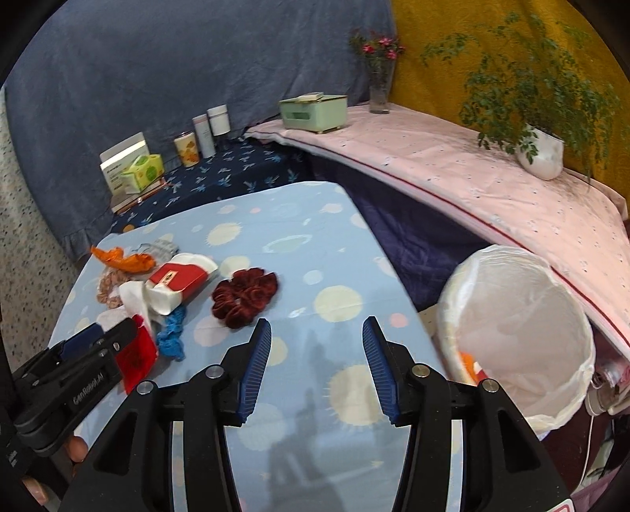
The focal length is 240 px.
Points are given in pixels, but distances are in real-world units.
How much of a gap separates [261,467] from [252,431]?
36 millimetres

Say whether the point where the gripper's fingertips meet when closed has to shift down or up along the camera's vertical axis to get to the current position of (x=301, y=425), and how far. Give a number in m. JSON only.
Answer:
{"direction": "down", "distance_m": 0.105}

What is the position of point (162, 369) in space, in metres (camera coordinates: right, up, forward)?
(-0.180, -0.121, 0.224)

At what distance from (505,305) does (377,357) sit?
36.6 centimetres

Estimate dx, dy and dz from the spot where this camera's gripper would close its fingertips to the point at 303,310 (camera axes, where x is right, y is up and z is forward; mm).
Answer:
(-16, -15, 143)

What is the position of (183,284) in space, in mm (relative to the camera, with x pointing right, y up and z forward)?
(-161, -24, 263)

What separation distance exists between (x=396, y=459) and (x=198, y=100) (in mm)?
1149

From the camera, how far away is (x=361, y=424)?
177mm

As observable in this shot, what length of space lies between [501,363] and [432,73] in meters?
1.10

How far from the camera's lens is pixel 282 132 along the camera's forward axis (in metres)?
0.72

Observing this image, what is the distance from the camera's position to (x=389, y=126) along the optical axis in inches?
28.67

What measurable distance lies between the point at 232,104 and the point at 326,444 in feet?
3.67

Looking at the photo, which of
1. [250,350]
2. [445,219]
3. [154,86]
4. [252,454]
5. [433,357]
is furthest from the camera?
[154,86]

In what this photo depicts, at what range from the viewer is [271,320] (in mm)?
267

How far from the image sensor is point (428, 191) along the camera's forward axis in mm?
390

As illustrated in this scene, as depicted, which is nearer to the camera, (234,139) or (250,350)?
(250,350)

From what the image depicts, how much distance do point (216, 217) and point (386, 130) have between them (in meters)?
0.60

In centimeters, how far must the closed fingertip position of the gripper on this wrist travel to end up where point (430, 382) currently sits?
7.1

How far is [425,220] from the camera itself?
23.71 inches

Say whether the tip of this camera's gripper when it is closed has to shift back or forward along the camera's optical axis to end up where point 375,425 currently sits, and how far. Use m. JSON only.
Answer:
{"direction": "forward", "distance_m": 0.045}

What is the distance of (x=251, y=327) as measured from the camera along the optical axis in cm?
26.2

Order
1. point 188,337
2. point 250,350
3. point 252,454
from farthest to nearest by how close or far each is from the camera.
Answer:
point 188,337, point 252,454, point 250,350

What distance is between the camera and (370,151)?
50.1cm

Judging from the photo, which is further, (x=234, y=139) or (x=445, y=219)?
(x=234, y=139)

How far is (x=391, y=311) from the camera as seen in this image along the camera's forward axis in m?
0.26

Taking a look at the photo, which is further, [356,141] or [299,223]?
[356,141]

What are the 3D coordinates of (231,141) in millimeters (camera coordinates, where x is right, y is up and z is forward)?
(-376, 546, 934)
